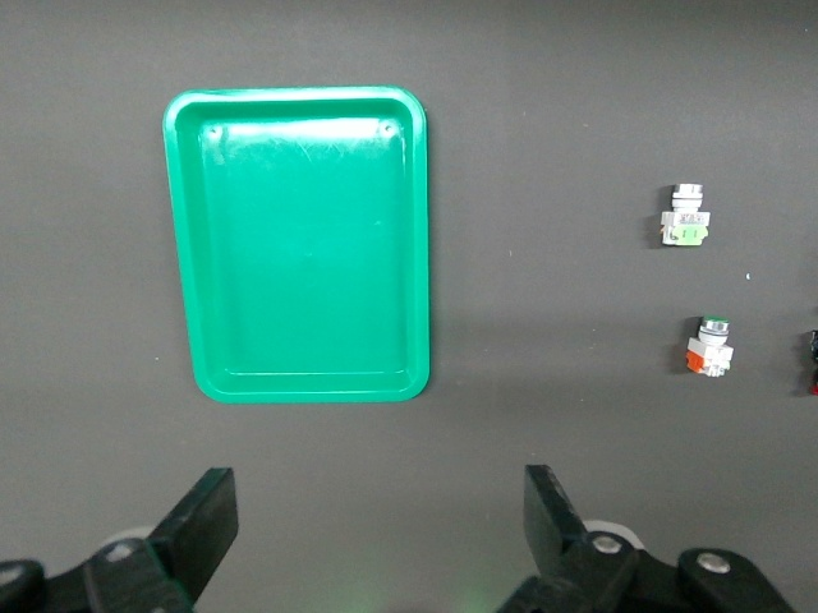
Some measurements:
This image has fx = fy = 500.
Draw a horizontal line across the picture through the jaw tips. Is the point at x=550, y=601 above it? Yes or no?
No.

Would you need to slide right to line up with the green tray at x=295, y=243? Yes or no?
No.

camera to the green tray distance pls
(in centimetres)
55.0 centimeters.

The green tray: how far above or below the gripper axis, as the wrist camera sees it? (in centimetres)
Up 10.4 centimeters.

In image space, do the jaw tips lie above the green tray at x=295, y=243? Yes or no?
No.

